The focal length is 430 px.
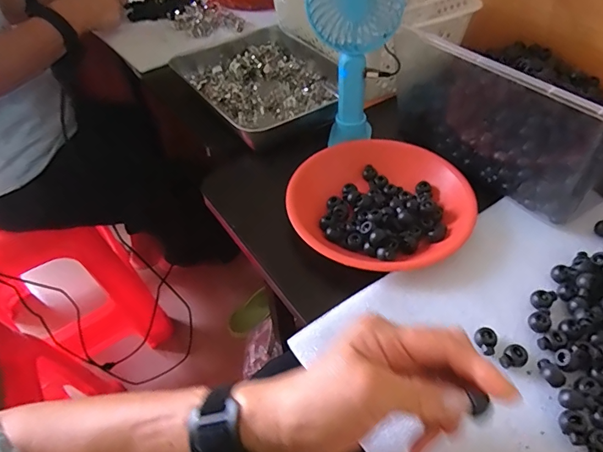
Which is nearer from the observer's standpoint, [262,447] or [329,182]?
[262,447]

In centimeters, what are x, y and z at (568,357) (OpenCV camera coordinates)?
(20.9, 10.3, 32.4)

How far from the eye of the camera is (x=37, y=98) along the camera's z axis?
73.8 centimetres

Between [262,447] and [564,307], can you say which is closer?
[262,447]

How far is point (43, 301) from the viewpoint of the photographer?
1310 mm

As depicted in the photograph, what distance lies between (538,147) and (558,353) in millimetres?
227

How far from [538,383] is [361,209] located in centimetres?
22.7

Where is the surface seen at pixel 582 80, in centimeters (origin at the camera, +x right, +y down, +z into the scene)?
(36.7, -19.0, 53.7)

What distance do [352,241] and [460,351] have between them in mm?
195

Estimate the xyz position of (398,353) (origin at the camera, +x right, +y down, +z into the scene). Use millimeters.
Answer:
(59, 77, 256)

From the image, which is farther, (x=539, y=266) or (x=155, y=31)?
(x=155, y=31)

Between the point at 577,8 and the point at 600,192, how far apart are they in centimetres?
30.6

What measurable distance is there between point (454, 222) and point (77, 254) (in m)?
0.785

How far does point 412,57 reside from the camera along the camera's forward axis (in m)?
0.621

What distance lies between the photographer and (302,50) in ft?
2.333

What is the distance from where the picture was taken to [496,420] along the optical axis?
1.008 feet

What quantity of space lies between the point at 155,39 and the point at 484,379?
79.6cm

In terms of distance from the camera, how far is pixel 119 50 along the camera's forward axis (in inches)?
32.12

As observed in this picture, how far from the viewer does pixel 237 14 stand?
806mm

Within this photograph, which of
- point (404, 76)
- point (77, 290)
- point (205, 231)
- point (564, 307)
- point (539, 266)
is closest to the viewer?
point (564, 307)

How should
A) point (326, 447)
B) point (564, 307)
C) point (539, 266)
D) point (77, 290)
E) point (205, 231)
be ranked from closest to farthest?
point (326, 447) < point (564, 307) < point (539, 266) < point (205, 231) < point (77, 290)

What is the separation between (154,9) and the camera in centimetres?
88.8

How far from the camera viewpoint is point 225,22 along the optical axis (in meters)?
0.805
